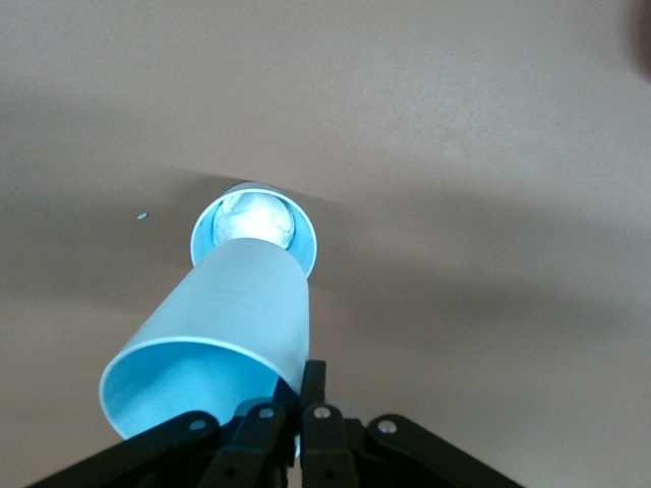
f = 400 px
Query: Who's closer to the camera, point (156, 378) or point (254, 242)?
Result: point (156, 378)
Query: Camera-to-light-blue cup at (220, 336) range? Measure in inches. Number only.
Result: 5.2
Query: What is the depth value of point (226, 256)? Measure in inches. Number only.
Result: 7.6
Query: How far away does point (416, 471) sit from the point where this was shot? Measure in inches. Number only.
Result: 3.8
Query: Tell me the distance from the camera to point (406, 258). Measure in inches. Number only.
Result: 13.9
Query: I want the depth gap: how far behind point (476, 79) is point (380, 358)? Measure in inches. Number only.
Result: 2.9
